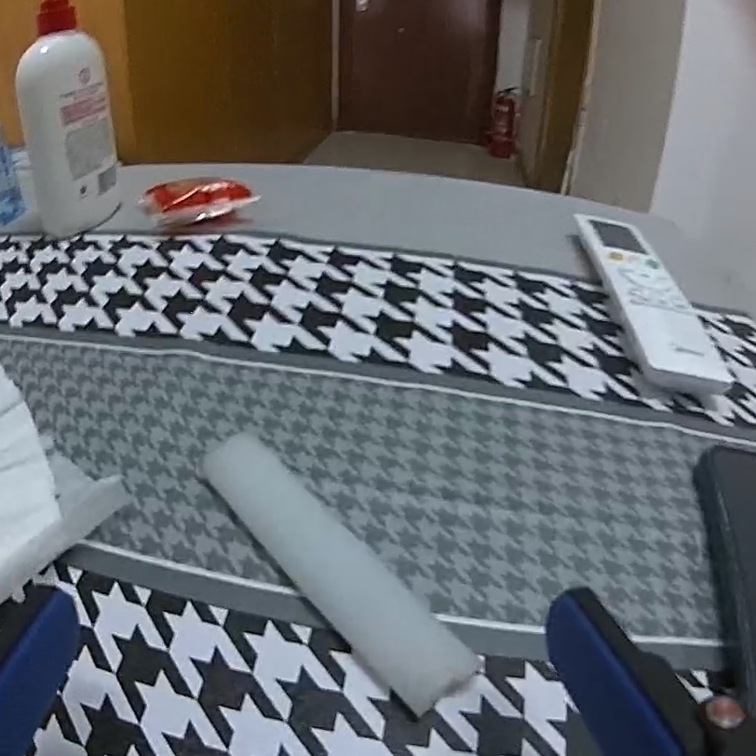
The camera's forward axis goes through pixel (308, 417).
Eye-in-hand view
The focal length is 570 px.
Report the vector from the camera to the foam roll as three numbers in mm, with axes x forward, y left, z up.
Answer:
[141, -21, -52]
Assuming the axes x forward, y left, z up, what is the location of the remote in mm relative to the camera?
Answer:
[224, -168, 35]
